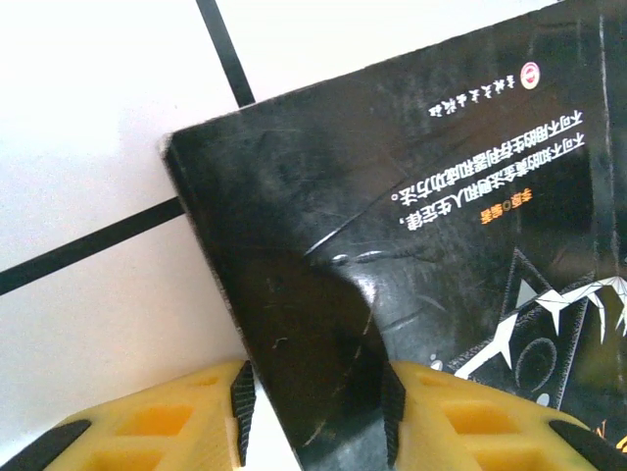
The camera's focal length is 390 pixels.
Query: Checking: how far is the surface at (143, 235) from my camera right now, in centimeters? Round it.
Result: 8 centimeters or so.
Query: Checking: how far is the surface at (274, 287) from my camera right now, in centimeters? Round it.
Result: I'd say 8 centimeters.
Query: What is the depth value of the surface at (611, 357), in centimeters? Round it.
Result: Looks like 12 centimeters.
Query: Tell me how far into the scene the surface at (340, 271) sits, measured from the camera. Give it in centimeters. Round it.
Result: Estimated at 8 centimeters.
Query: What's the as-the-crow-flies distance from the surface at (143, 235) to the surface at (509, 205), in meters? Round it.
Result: Around 0.09 meters, point to point.
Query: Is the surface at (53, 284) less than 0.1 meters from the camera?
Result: yes
